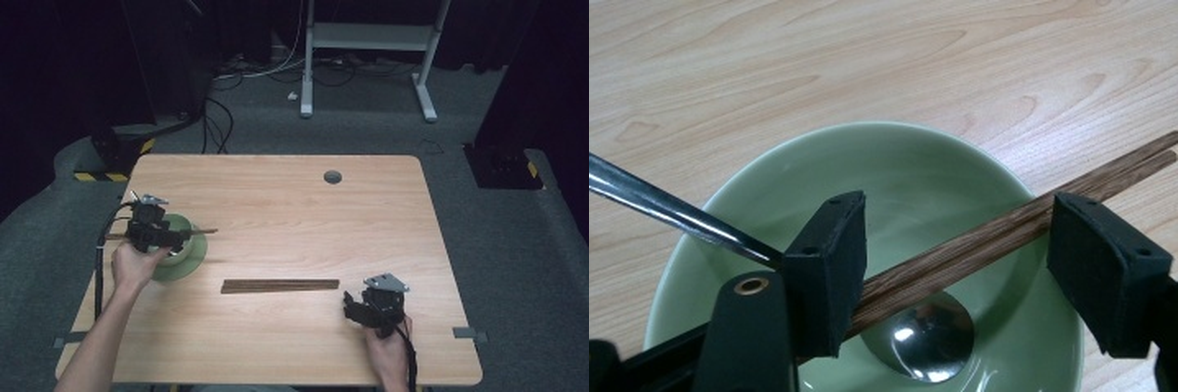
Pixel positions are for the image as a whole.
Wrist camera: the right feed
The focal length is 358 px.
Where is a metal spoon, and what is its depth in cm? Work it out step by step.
Pixel: (932, 338)
Edge pixels: (888, 365), (970, 320)
Size in the image = √((970 - 888)² + (365 - 320)²) = 94 px
Actual size ≈ 3.7 cm
Depth = focal length · actual size / size in the image = 358 · 3.7 / 94 = 14.1 cm
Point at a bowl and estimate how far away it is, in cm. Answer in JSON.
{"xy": [920, 175], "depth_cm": 13.6}
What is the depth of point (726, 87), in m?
0.207
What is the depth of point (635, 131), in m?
0.194
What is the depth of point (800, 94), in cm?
20.8
